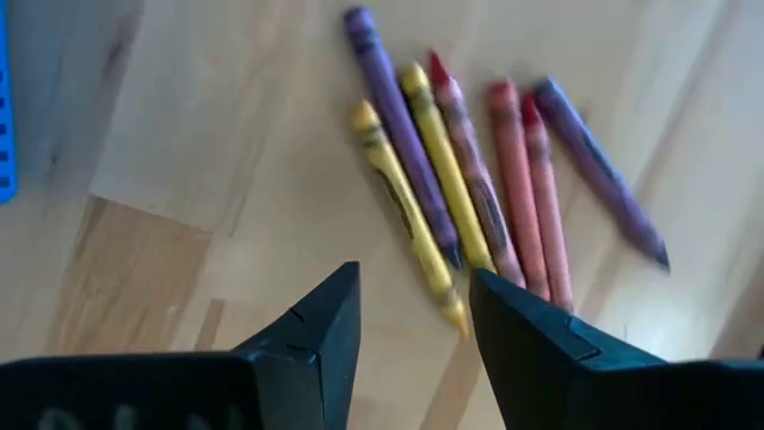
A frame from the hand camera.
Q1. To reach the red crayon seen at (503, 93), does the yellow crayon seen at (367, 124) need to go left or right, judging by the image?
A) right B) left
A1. A

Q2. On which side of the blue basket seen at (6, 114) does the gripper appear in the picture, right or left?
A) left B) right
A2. B

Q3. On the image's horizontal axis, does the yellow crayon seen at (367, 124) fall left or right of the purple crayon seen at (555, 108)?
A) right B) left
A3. B

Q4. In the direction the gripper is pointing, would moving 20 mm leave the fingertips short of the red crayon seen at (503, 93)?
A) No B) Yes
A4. B

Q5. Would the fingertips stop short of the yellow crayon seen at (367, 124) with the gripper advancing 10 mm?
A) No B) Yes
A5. B

